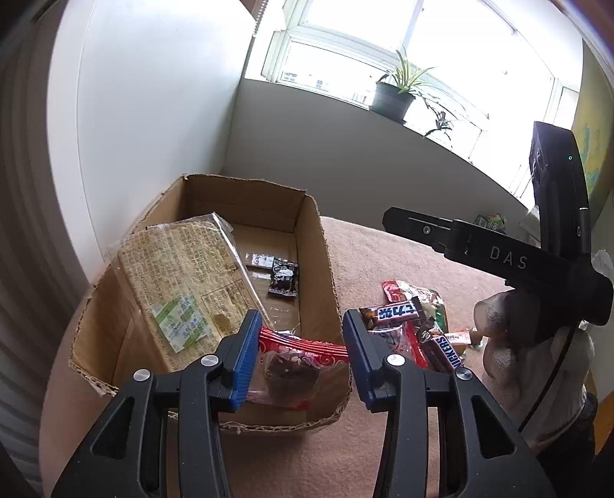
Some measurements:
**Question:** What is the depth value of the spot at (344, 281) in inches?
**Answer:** About 10.9 inches

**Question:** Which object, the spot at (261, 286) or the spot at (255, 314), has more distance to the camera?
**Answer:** The spot at (261, 286)

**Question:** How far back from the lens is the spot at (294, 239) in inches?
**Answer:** About 12.1 inches

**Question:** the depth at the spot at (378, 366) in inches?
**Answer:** About 2.9 inches

